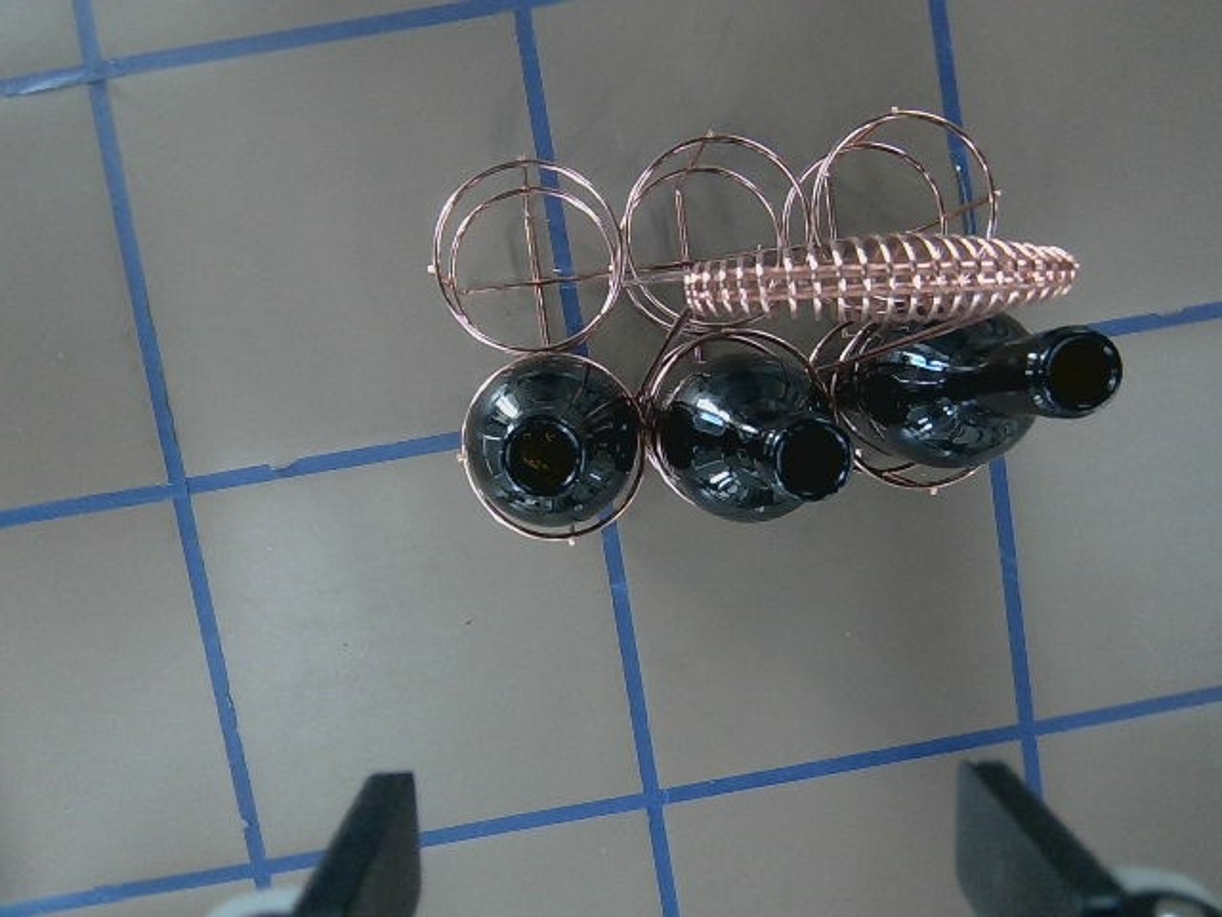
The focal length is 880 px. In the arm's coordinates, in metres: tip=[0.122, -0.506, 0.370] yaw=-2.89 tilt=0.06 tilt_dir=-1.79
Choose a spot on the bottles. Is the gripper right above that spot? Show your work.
Bottles: at (753, 444)
Going straight down, the gripper lands at: (621, 530)
Gap right in the picture ≈ 0.041 m
Gap up in the picture ≈ 0.056 m
Picture right, in the arm's axes = (cos(yaw), sin(yaw)) = (cos(-2.89), sin(-2.89)) = (-0.969, -0.249)
Picture up, in the arm's axes = (-sin(yaw), cos(yaw)) = (0.249, -0.969)
Move = gap right × picture right + gap up × picture up = 0.041 × (-0.969, -0.249) + 0.056 × (0.249, -0.969) = (-0.026, -0.064) m
Target = tip + move = (0.122, -0.506) + (-0.026, -0.064) = (0.096, -0.570) m
Length of the move = √((-0.026)² + (-0.064)²) = 0.069 m
Lined up (within 0.02 m)? 0.069 ≥ 0.02, so no
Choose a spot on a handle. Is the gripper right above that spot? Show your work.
Handle: at (879, 281)
Going straight down, the gripper lands at: (621, 530)
Gap right in the picture ≈ 0.051 m
Gap up in the picture ≈ 0.096 m
Picture right, in the arm's axes = (cos(yaw), sin(yaw)) = (cos(-2.89), sin(-2.89)) = (-0.969, -0.249)
Picture up, in the arm's axes = (-sin(yaw), cos(yaw)) = (0.249, -0.969)
Move = gap right × picture right + gap up × picture up = 0.051 × (-0.969, -0.249) + 0.096 × (0.249, -0.969) = (-0.026, -0.106) m
Target = tip + move = (0.122, -0.506) + (-0.026, -0.106) = (0.096, -0.612) m
Length of the move = √((-0.026)² + (-0.106)²) = 0.109 m
Lined up (within 0.02 m)? 0.109 ≥ 0.02, so no
